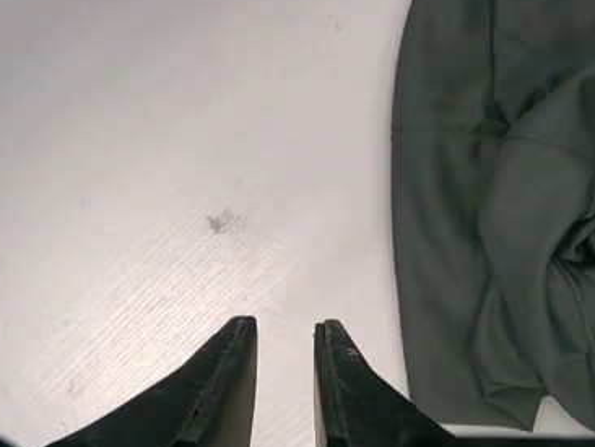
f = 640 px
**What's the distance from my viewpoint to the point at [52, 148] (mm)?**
401 mm

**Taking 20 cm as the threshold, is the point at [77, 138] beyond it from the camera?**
Yes

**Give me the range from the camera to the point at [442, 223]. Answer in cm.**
35.3 cm

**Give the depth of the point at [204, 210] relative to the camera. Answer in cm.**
38.4 cm

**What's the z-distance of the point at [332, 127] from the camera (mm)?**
384 mm

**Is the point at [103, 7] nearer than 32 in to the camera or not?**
Yes

